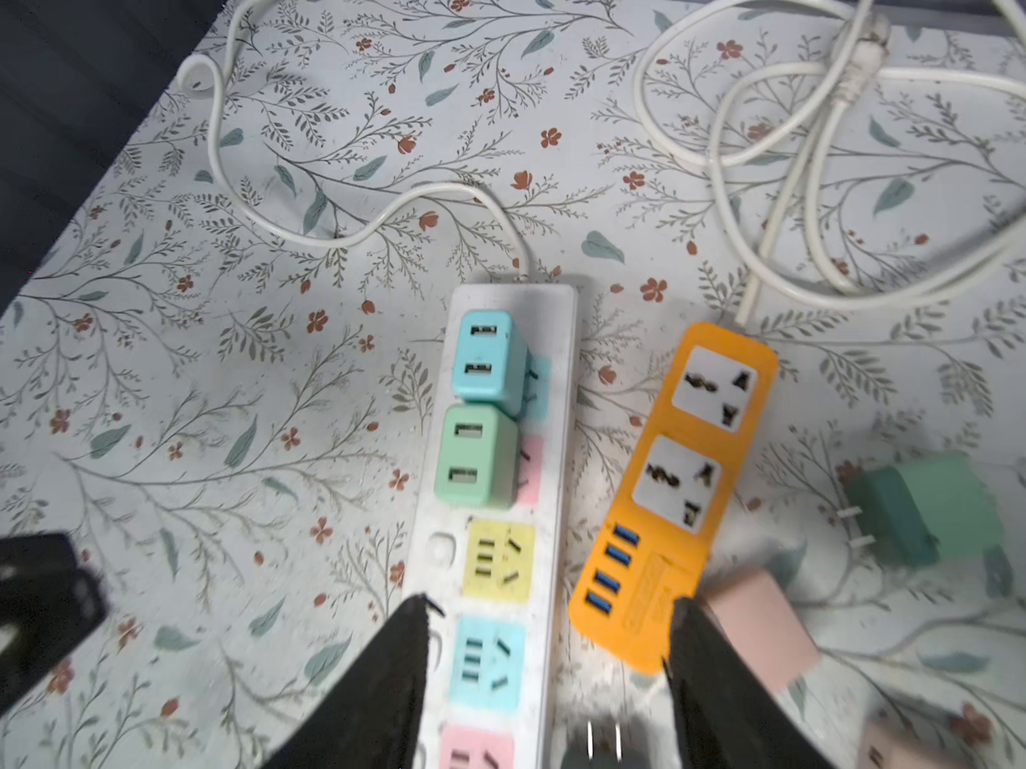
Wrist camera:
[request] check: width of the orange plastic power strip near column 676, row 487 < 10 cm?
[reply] Yep
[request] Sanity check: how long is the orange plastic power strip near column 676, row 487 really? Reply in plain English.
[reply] Around 15.8 cm long.
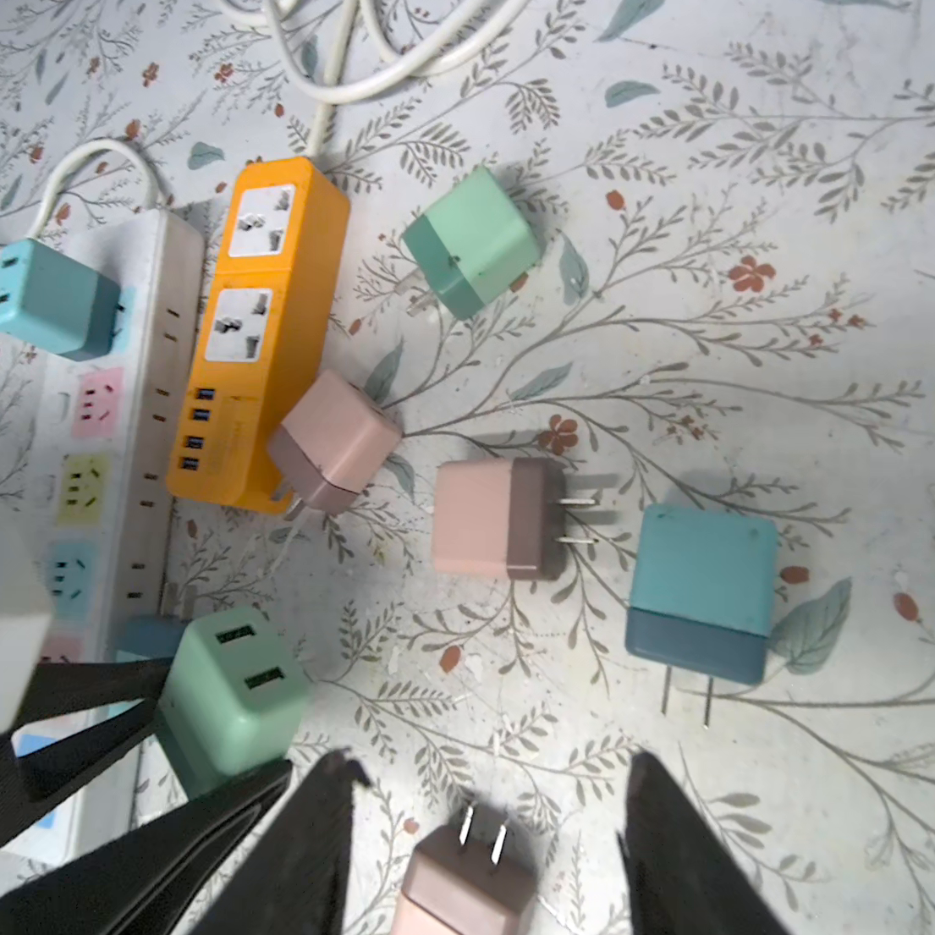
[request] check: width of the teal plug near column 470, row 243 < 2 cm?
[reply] Nope
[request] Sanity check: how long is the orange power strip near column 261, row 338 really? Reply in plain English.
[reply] Around 15.7 cm long.
